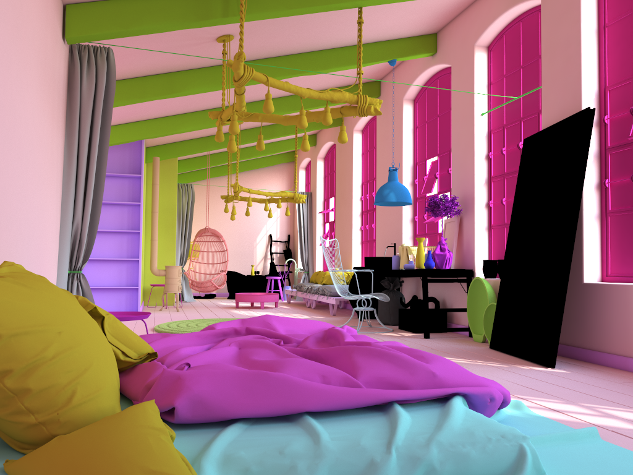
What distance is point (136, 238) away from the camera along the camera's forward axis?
30.8 feet

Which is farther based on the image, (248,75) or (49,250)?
(248,75)

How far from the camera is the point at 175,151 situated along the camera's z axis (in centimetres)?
1059

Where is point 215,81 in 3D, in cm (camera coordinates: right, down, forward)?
(-126, -202, 681)

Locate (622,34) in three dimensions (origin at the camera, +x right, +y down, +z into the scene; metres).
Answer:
(2.72, -1.86, 4.87)

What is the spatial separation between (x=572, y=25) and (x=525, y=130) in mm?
1252

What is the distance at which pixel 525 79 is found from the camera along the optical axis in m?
6.15

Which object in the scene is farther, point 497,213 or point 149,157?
point 149,157

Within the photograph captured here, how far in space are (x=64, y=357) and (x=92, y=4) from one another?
3760 millimetres

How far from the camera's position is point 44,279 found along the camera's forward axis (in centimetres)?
214

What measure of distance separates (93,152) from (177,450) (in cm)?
370

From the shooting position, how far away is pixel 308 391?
210 centimetres

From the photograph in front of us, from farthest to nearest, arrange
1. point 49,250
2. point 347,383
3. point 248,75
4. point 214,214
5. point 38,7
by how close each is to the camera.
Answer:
point 214,214 → point 248,75 → point 49,250 → point 38,7 → point 347,383

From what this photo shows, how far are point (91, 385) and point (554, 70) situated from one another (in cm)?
519

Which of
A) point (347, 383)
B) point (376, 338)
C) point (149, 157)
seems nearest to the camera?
point (347, 383)

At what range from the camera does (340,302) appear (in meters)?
11.0

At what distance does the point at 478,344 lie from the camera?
233 inches

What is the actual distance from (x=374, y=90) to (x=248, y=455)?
8615 millimetres

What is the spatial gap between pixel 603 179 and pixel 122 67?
16.8ft

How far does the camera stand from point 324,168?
13505mm

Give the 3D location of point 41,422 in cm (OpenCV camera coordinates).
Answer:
(-84, 54, 167)

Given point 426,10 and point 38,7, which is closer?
point 38,7

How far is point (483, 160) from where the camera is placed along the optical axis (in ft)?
22.2
